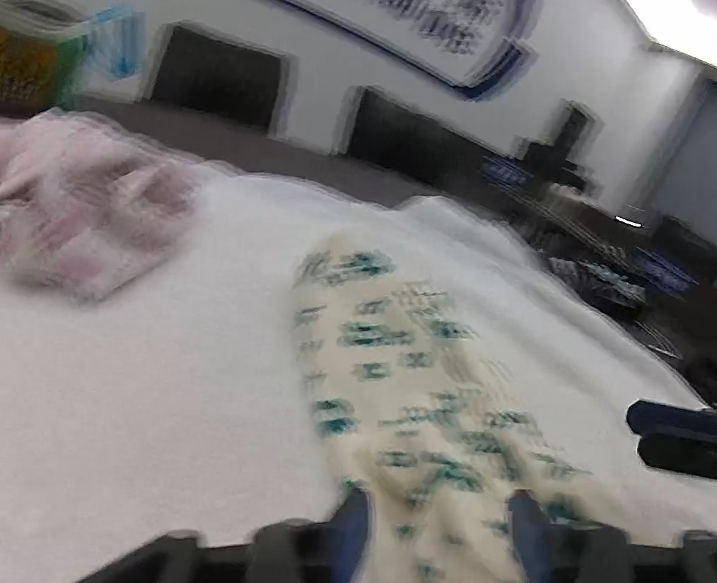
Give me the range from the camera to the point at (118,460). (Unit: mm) 191 mm or so.
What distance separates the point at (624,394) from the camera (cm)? 53 cm.
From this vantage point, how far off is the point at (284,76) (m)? 1.68 m, roughly.
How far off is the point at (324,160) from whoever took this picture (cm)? Maybe 105 cm.
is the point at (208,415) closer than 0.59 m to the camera Yes.
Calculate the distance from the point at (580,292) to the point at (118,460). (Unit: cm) It's about 94 cm.
